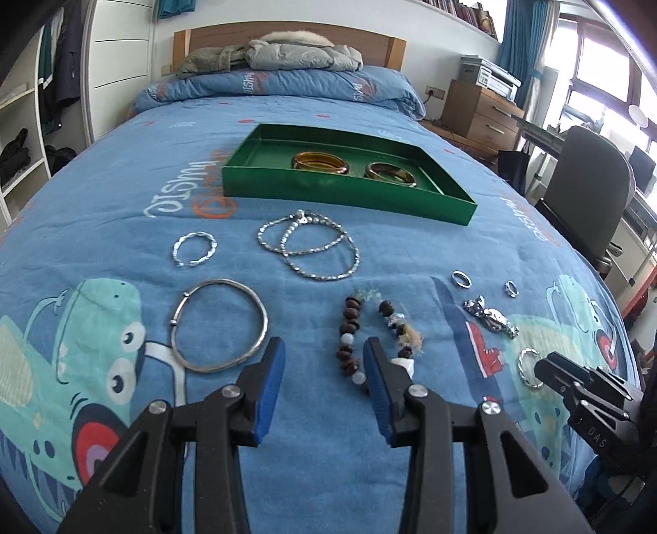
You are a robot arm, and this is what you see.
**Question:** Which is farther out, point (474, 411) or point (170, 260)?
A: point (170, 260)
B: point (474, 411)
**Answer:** A

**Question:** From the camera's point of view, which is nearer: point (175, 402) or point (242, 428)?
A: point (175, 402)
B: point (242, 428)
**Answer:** B

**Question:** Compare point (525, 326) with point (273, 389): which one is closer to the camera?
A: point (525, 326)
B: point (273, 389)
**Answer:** B

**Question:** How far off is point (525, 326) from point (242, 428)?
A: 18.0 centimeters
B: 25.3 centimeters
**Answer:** B

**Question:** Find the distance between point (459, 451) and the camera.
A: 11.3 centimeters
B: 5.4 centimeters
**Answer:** A

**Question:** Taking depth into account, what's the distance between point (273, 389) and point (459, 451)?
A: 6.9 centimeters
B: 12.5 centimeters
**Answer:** B

